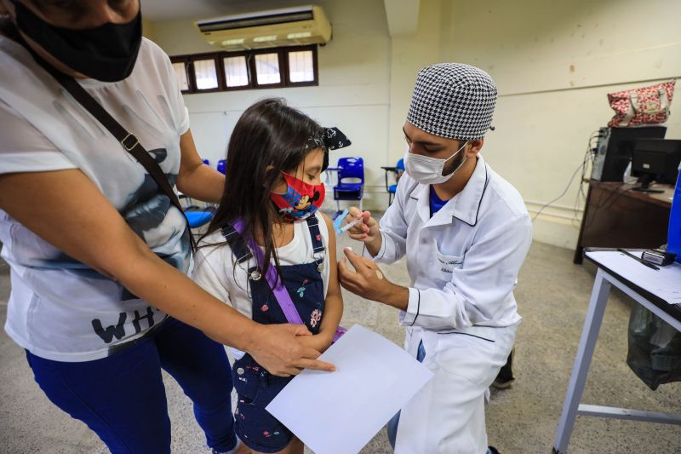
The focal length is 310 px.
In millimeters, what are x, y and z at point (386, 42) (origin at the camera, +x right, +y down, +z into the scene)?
(649, -2633, 4477)

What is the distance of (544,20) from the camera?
135 inches

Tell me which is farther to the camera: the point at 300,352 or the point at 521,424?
the point at 521,424

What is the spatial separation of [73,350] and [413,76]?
4.79 metres

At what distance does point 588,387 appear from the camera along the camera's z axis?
66.3 inches

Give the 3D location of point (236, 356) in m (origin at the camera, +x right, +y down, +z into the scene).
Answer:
(-0.31, 0.39, 0.94)

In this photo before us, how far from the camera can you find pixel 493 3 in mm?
3725

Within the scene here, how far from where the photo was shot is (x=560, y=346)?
6.56ft

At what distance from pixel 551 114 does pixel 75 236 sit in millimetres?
4310

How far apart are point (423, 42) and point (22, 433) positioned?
17.1ft

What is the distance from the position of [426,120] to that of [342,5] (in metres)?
4.35

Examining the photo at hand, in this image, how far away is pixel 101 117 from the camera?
59cm

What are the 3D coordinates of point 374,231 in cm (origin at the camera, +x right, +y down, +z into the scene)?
(15, 2, 133)

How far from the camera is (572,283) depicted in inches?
108

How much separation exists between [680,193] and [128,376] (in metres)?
1.59

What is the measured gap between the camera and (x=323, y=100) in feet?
16.1

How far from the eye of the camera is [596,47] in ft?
10.3

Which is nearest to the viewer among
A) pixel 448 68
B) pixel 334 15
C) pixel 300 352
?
pixel 300 352

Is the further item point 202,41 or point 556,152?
point 202,41

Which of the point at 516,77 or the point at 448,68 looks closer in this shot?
the point at 448,68

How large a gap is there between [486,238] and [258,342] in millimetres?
820

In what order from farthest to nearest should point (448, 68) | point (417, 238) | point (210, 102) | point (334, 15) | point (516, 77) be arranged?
point (210, 102), point (334, 15), point (516, 77), point (417, 238), point (448, 68)

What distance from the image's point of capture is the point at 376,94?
4.71m
